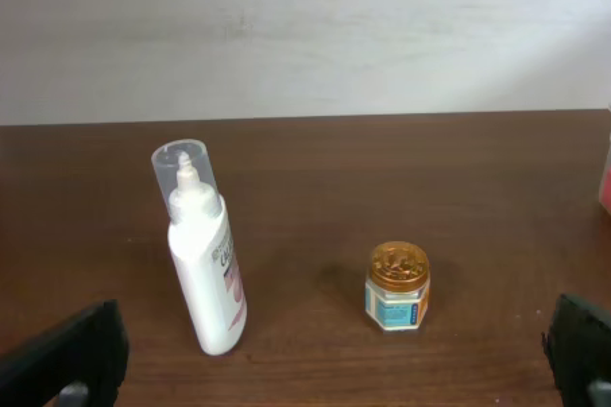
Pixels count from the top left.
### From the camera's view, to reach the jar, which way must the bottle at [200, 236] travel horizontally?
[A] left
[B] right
[B] right

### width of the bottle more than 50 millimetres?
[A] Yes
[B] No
[B] No

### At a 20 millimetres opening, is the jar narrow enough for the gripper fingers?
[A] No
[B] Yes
[A] No

